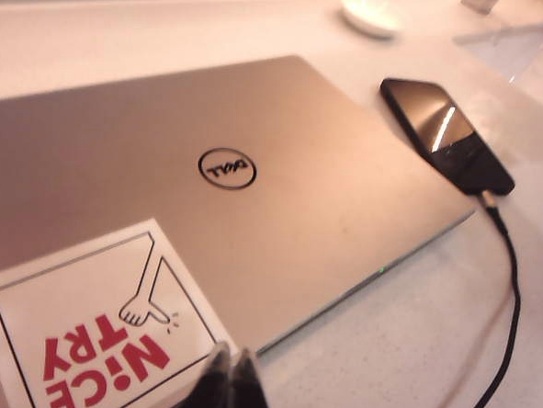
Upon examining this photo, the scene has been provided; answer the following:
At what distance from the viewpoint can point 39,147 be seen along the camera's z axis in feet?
0.84

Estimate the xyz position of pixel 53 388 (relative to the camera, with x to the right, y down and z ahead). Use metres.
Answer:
(-0.089, 0.075, 0.173)

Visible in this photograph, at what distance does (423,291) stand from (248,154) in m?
0.15

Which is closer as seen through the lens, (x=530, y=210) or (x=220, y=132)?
(x=220, y=132)

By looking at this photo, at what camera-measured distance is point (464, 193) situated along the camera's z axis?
0.37m

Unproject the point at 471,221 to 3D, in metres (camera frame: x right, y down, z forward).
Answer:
(0.165, 0.015, 0.344)

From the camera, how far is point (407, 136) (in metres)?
0.41

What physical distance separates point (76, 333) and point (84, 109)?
164 millimetres

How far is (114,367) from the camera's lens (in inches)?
7.23

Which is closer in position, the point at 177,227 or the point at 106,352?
the point at 106,352

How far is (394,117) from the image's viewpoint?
0.43 m

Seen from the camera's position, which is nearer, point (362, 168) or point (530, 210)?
point (362, 168)

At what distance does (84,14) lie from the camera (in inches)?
16.27

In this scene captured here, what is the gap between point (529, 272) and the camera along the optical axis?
318 millimetres

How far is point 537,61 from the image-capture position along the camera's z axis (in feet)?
2.28

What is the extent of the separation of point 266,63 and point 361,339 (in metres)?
0.27

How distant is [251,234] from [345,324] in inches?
3.04
